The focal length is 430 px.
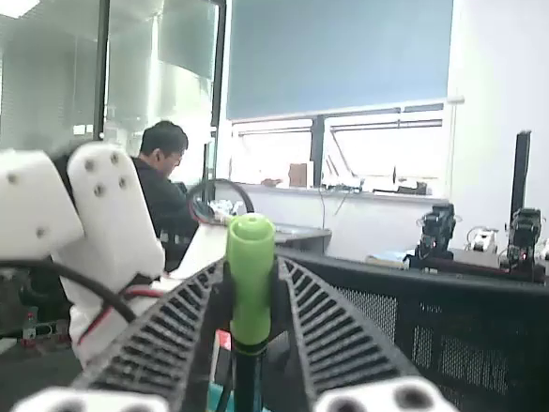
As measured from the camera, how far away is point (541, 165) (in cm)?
192.5

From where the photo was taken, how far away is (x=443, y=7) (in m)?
2.182

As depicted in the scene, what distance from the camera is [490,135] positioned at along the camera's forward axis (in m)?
2.073

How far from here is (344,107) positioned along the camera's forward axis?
260.2 cm

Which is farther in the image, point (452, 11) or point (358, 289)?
point (452, 11)

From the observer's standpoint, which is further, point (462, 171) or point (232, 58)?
point (232, 58)

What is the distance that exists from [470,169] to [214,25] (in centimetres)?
239.8

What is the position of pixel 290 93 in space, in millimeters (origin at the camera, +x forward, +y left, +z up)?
(2883, -109, 769)

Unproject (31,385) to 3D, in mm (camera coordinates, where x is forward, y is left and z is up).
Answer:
(548, 308, -227)

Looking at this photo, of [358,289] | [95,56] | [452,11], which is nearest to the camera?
[358,289]

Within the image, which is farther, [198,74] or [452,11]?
[198,74]

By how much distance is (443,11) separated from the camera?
2.183 meters

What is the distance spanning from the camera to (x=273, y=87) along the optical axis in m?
2.981

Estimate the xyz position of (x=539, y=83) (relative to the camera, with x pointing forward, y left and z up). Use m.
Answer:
(1.923, -1.207, 0.561)

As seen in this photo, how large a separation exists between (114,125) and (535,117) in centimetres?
260.1

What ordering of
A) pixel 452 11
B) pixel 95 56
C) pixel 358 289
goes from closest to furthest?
pixel 358 289 < pixel 452 11 < pixel 95 56

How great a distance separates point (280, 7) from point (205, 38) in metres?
0.801

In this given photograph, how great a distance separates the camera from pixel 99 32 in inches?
115.87

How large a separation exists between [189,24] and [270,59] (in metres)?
0.852

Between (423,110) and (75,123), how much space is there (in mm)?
2241

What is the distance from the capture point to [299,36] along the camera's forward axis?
2.823 metres

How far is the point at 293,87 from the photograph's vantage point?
286.2 cm

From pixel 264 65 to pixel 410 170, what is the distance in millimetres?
1337
